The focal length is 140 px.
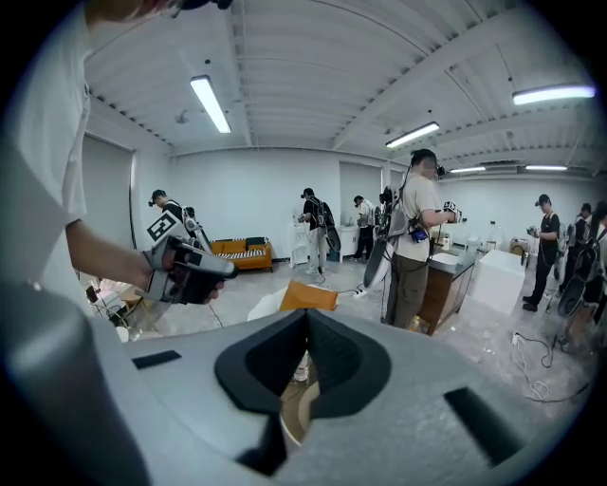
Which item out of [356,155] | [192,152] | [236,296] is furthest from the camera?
[356,155]

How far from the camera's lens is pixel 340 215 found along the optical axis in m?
3.822

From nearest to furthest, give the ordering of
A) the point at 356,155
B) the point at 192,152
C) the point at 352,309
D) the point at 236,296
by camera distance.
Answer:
the point at 352,309 → the point at 236,296 → the point at 192,152 → the point at 356,155

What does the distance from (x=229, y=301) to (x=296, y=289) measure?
1243 mm

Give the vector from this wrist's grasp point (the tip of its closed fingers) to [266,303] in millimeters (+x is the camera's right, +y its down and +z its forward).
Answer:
(-416, 632, 1334)

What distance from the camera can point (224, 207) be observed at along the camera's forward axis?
10.116 feet

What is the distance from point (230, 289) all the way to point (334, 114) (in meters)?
3.619

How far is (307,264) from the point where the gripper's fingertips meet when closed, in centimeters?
335.4

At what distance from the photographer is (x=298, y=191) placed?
11.197ft

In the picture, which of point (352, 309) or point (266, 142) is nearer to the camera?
point (352, 309)

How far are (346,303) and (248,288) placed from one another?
165.9 centimetres

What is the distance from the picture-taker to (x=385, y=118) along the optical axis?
6.244 feet

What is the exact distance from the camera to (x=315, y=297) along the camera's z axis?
4.313 ft

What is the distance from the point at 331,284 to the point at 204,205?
3322 millimetres

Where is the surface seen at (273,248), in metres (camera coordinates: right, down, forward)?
(-0.822, 0.212, 3.549)

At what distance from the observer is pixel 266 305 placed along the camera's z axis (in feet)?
4.654

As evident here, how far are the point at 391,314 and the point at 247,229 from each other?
10.683 feet

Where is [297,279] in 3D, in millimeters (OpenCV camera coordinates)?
(-171, 762, 2679)

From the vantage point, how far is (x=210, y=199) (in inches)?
116.49

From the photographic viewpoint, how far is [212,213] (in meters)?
3.034

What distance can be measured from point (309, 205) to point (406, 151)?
10.436ft

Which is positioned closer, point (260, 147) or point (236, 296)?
point (236, 296)

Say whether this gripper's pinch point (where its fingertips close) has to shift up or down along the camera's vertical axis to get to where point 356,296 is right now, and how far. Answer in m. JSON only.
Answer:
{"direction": "down", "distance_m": 0.773}

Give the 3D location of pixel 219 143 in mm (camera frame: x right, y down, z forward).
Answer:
(-1997, -2213, 2637)

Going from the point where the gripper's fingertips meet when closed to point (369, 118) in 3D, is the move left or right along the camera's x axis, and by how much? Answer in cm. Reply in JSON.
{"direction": "right", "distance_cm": 106.1}

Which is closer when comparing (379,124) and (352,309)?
(352,309)

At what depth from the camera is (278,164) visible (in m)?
3.189
